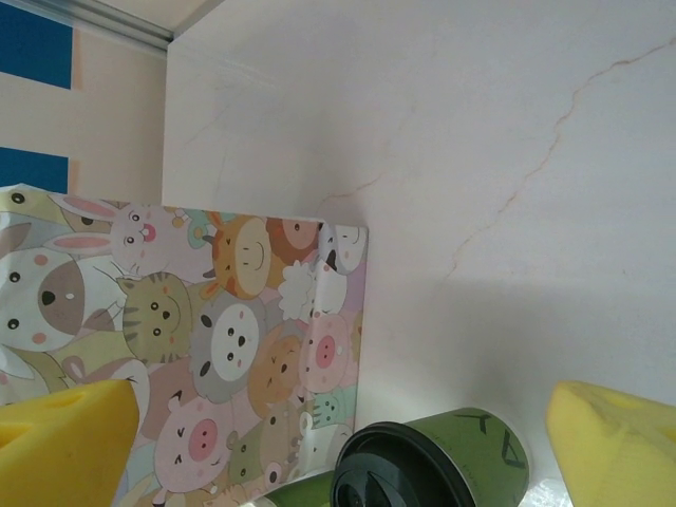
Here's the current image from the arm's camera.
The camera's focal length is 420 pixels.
<question>In the actual world, the spot at 76,456 is how far from the spot at 296,318? Reply in plain English.</question>
<answer>roughly 9.7 inches</answer>
<question>whats closer to the camera the spot at 314,161 or the spot at 148,186
Reply in plain English.</question>
<answer>I'd say the spot at 314,161.</answer>
<question>what depth is the spot at 76,456 at
Reply in plain English.</question>
<answer>The depth is 2.9 inches.</answer>
<question>distance from camera to the spot at 199,337? Reply in plain English.</question>
<answer>It's 10.0 inches away.</answer>
